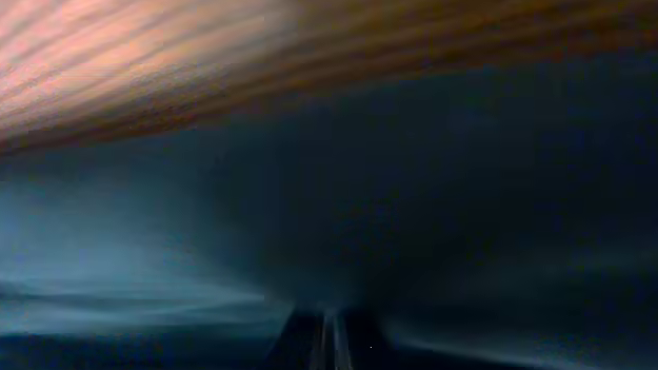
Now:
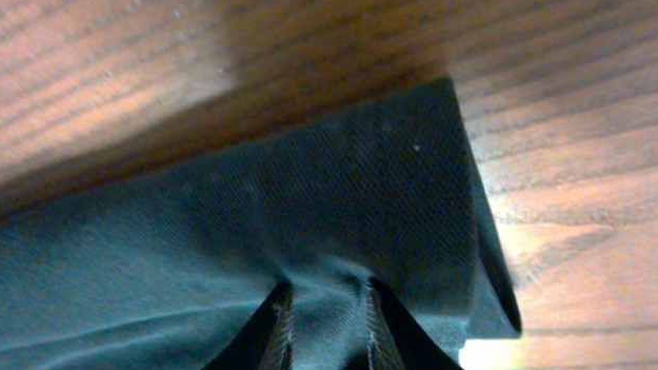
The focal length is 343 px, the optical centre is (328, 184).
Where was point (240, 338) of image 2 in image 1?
on the gripper
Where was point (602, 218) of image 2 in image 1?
out of view
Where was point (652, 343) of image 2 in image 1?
out of view
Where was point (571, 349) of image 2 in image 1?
out of view
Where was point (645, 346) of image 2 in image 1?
out of view
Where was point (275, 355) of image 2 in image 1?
on the gripper
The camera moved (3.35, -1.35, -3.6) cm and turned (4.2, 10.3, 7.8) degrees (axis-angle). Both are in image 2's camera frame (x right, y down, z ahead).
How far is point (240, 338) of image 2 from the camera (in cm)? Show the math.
Same point in image 1: it moves with the camera, so can't triangulate
Depth by eye ≈ 6.5 cm
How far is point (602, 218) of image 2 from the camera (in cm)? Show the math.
Same point in image 1: out of view, so can't triangulate
Depth by eye ≈ 9.3 cm
